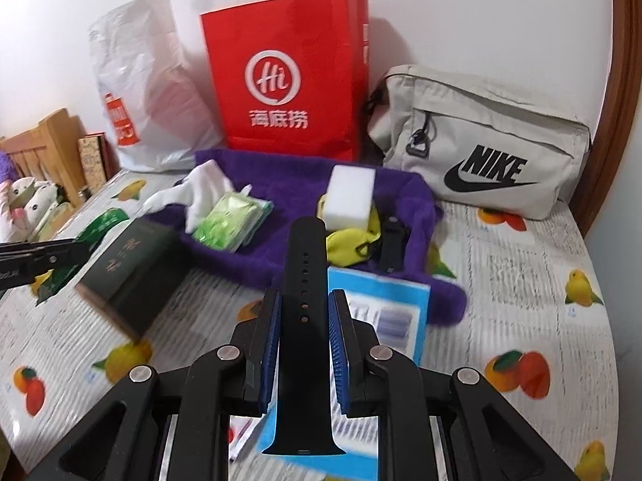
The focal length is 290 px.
Prompt: 9 centimetres of clearance, enough for the white sponge block near (351,184)? Write 1 for yes and 0 for no.
Response: 1

Prompt: How far does the white sponge block near (351,184) sit from the white Nike bag near (486,144)? Use centimeters. Spell it out.
Response: Nineteen centimetres

Prompt: i need the depth for the white sponge block near (351,184)
Use centimeters. Spell it out.
Response: Thirty-two centimetres

